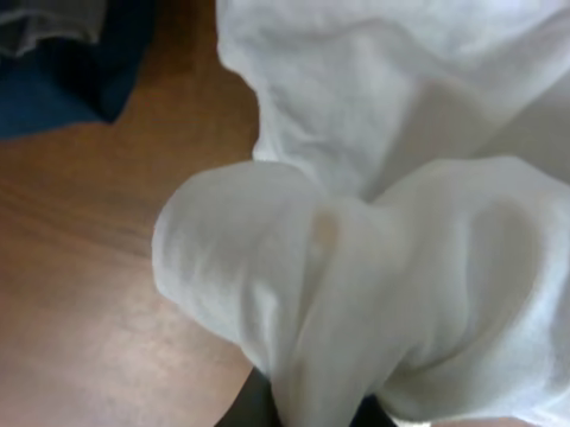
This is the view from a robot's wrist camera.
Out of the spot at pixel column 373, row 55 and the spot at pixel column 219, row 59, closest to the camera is the spot at pixel column 373, row 55.
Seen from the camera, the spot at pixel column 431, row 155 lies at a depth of 150 mm.
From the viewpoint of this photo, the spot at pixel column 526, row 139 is 146 mm away.
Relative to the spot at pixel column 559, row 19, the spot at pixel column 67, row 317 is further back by 128 mm.
